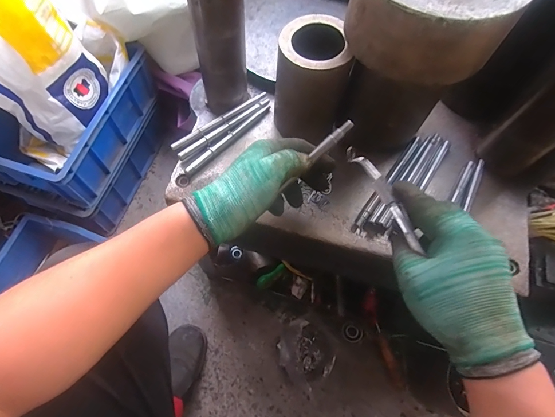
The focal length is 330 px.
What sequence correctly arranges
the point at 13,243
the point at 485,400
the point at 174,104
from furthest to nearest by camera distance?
the point at 174,104
the point at 13,243
the point at 485,400

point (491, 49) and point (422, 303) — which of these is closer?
point (422, 303)

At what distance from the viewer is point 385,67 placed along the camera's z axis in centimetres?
33.5

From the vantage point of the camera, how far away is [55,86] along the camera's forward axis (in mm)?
637

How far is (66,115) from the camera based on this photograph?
686mm

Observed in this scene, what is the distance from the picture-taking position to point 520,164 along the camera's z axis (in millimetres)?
461

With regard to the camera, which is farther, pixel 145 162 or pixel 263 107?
pixel 145 162

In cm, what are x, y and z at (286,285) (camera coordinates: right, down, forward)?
(1.8, 19.0, 82.0)

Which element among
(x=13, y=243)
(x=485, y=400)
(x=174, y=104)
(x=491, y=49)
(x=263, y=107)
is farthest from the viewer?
(x=174, y=104)

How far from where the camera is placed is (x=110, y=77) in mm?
734

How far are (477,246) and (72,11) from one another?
3.019ft

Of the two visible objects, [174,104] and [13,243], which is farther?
[174,104]

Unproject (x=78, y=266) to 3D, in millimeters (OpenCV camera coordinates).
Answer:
(-182, 53, 285)

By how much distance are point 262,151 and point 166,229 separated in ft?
0.39

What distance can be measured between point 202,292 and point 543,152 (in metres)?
0.69

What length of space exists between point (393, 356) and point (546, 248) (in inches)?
14.99

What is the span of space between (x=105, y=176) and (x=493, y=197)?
2.489 feet

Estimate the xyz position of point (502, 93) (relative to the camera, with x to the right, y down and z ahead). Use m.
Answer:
(0.299, -0.155, 0.481)

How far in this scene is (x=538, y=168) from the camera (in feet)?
1.51

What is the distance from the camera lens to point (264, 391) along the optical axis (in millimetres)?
737

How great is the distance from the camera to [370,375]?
75.4 centimetres

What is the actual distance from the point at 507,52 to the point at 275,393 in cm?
73.4

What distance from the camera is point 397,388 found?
0.75m
